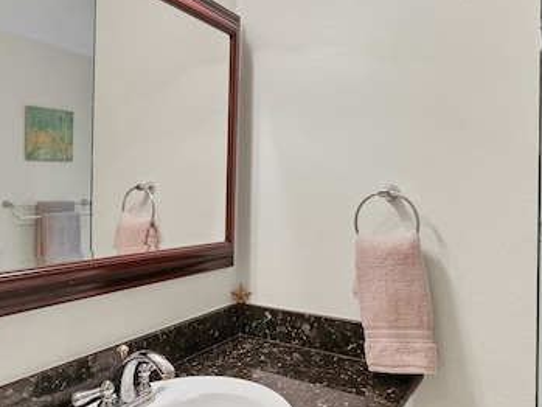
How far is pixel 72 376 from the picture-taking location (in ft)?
3.38

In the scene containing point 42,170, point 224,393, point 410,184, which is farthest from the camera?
point 410,184

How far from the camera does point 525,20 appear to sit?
1266 millimetres

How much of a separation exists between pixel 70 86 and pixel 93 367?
70cm

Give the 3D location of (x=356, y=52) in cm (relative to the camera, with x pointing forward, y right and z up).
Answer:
(146, 27, 48)

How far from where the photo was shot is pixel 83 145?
3.59ft

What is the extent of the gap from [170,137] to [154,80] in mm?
179

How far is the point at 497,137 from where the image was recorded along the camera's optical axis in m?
1.29

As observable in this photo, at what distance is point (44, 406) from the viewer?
97cm

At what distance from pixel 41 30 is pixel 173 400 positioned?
0.94 m

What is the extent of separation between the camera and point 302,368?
4.54 ft

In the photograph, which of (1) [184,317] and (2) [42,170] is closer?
(2) [42,170]

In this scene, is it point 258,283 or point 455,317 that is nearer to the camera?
point 455,317

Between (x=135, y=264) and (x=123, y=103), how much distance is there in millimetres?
450

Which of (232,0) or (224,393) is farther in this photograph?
(232,0)

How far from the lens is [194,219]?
1.48 m

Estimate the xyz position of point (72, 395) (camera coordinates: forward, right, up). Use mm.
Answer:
(1029, -472, -453)

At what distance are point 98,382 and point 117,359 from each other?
0.25 feet

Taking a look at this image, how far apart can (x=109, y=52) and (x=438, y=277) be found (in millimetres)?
1125

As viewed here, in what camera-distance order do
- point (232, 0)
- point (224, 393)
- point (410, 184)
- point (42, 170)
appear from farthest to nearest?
point (232, 0), point (410, 184), point (224, 393), point (42, 170)

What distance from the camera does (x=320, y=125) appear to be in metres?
1.52

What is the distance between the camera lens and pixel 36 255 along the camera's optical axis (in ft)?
3.18

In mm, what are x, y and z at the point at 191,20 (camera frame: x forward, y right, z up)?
(1448, -263, 597)
